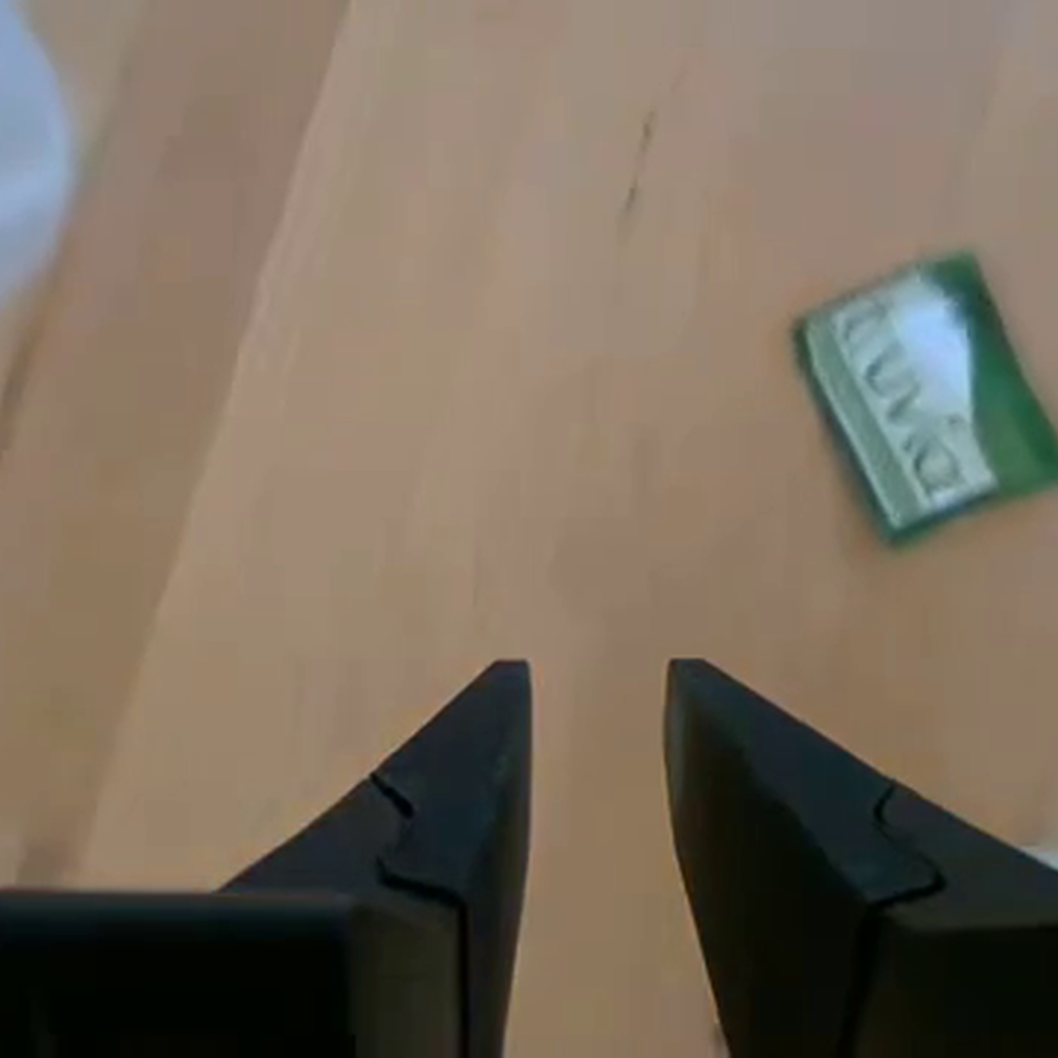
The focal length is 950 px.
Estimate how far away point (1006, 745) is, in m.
0.185
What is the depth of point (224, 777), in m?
0.200
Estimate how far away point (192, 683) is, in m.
0.203
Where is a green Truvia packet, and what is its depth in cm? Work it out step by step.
Position in the image: (906, 354)
Endpoints: (876, 285), (978, 504)
Size in the image = sqrt((978 - 876)^2 + (504 - 285)^2) = 242 px
Real size ≈ 4.9 cm
Distance from the camera = focal length * real size / size in the image = 950 * 4.9 / 242 = 19.2 cm
